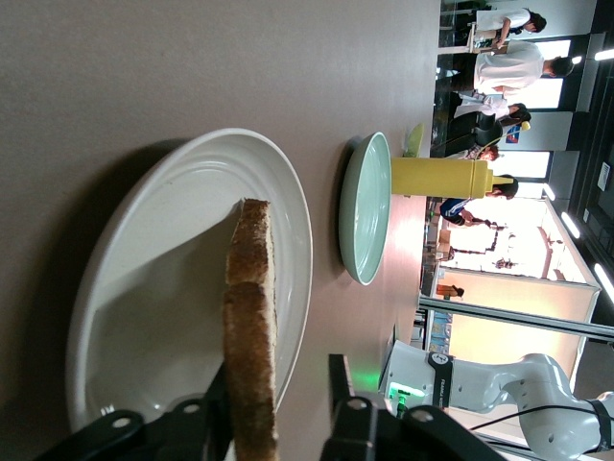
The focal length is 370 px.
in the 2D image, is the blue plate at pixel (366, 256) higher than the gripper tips Yes.
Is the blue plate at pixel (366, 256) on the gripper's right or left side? Right for the blue plate at pixel (366, 256).
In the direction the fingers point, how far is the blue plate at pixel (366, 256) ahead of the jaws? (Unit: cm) 39.8 cm more.
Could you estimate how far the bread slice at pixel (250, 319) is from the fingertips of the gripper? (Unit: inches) Approximately 2.3 in.
